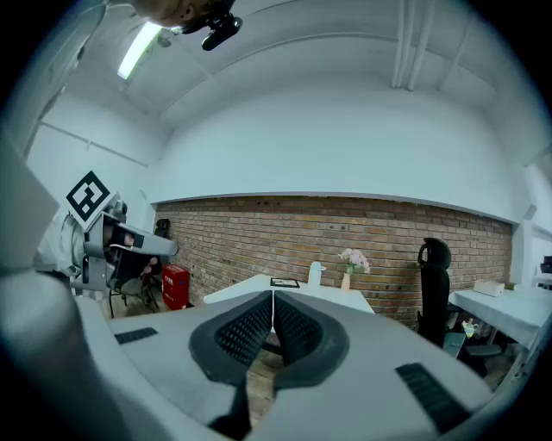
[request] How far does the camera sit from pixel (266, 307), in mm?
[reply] Somewhere near 98 mm.
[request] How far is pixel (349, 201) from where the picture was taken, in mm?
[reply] I'd estimate 897 mm.
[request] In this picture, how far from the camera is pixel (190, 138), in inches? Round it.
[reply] Pixel (190, 138) sits about 64 in away.
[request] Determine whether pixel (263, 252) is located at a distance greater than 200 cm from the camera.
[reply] no
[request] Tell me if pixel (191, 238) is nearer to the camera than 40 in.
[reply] no
